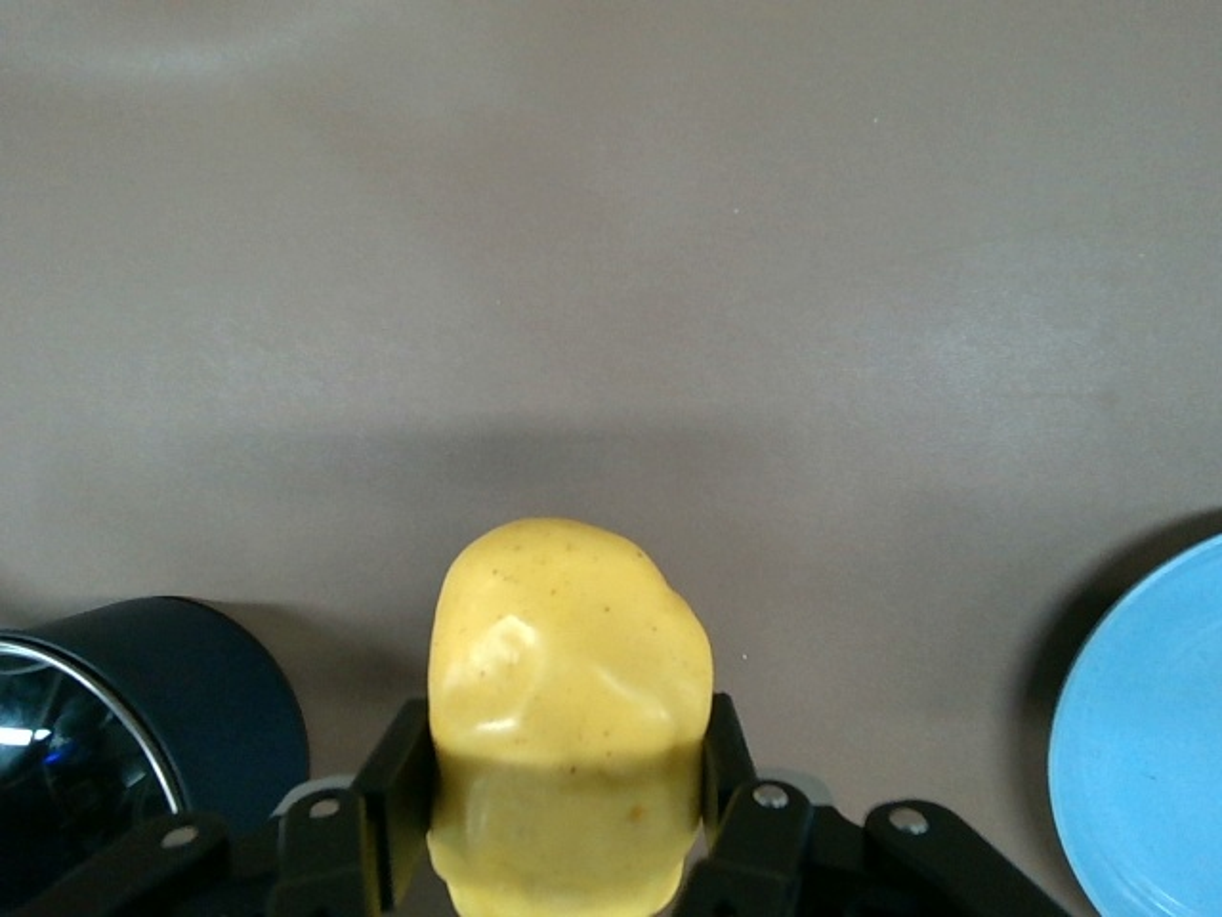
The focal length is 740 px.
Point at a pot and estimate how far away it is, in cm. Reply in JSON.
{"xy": [172, 709], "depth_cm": 30.0}
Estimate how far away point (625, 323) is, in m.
0.32
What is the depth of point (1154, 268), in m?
0.28
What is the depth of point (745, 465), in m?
0.32
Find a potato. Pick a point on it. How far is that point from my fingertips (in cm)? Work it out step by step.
Where the fingertips would meet: pixel (567, 730), depth ≈ 16.4 cm
Potato: pixel (569, 698), depth ≈ 12.8 cm
Ahead = object depth − fingertip depth = 12.8 − 16.4 = -3.6 cm
Right of the fingertips ≈ 0.3 cm
Down from the fingertips ≈ -1.9 cm
Distance = √(ahead² + right² + down²) = √((-3.6)² + 0.3² + (-1.9)²) = 4.1 cm
